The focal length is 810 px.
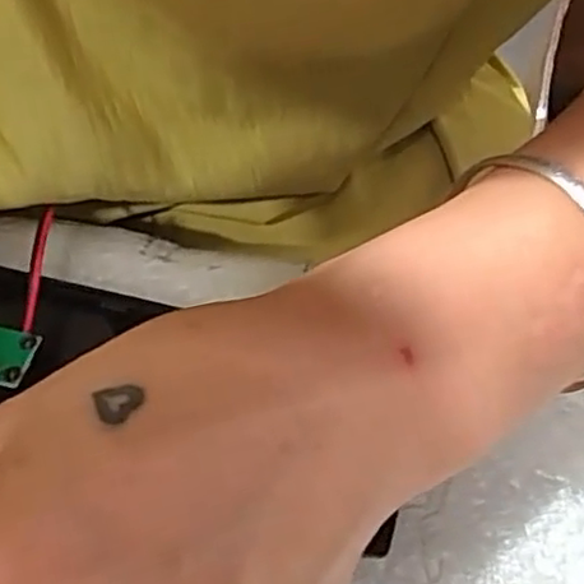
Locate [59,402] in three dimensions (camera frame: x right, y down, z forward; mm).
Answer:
(-38, 18, 135)

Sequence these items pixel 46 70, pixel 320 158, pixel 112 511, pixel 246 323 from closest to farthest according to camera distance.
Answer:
1. pixel 112 511
2. pixel 246 323
3. pixel 46 70
4. pixel 320 158

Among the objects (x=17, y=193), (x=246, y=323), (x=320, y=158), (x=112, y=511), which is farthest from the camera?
(x=320, y=158)

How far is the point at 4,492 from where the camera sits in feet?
0.38

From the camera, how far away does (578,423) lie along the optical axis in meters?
0.21

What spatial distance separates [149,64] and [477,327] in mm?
105

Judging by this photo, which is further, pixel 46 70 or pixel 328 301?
pixel 46 70

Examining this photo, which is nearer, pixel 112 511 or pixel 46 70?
pixel 112 511

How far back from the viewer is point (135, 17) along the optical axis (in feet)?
0.60

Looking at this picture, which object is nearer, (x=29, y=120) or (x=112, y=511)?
(x=112, y=511)

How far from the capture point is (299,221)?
32.4 cm

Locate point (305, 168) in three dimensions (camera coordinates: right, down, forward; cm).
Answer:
(0.4, -3.9, 25.5)

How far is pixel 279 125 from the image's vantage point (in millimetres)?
235

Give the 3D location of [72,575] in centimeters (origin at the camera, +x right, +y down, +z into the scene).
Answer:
(-2.9, 3.8, 11.0)

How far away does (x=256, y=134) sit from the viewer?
0.24m

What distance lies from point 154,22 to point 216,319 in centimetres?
7.8

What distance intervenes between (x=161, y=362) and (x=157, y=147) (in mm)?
101

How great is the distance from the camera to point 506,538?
0.20 m

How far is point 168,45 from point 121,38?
0.01 metres

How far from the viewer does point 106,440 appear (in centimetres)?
12.4

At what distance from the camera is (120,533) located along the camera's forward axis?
0.381 ft

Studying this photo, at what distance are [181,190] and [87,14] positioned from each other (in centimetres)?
6.2
